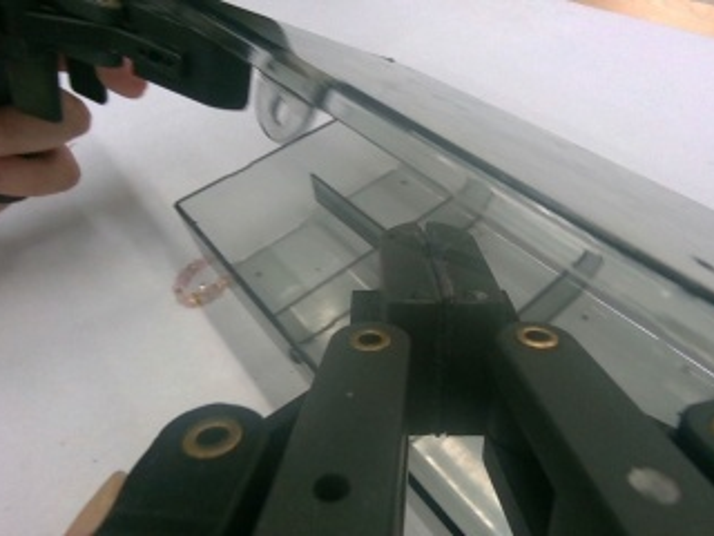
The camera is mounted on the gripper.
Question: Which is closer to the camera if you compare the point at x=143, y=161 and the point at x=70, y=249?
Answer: The point at x=70, y=249

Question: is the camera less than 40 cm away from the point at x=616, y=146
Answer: Yes

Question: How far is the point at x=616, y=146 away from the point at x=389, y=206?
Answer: Around 12.9 cm

